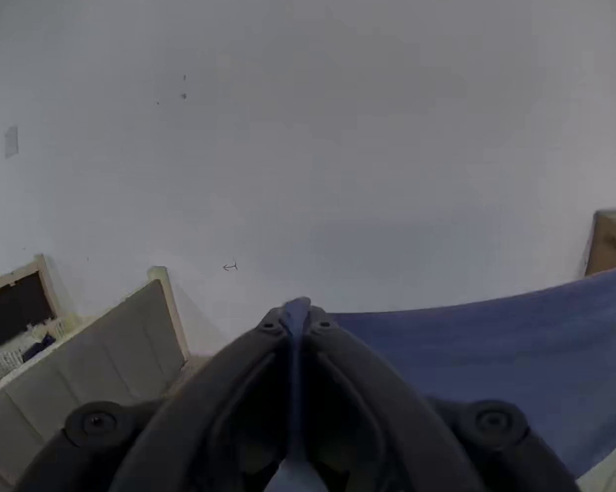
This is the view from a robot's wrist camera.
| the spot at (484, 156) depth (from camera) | 63.9 centimeters |
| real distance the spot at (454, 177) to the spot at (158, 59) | 95.4 centimeters |
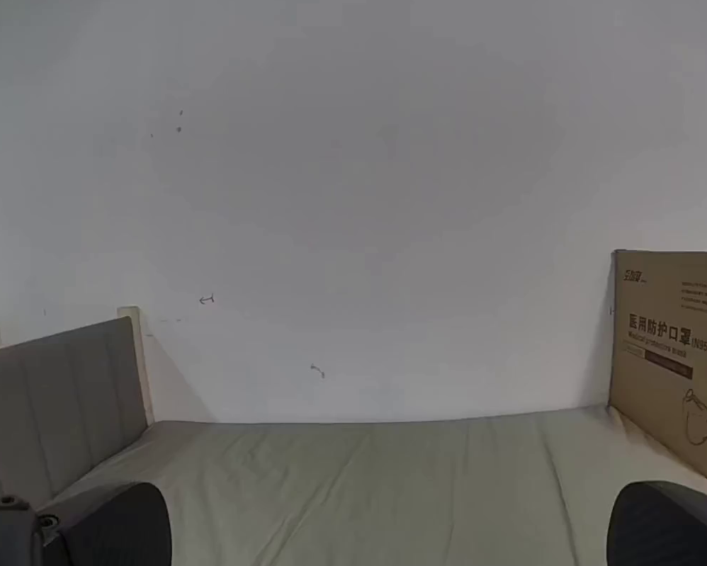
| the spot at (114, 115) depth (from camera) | 117.3 centimeters |
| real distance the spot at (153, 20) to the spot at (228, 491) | 150.3 centimeters |
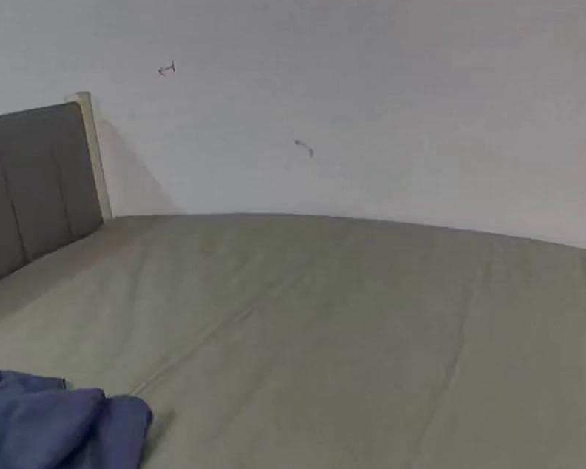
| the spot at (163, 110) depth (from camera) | 104.4 centimeters |
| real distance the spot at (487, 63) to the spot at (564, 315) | 55.1 centimeters |
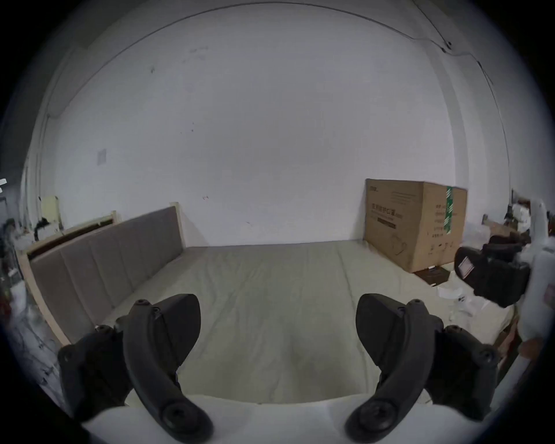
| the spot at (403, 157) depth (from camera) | 110.3 centimeters |
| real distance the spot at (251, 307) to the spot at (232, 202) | 81.0 centimeters |
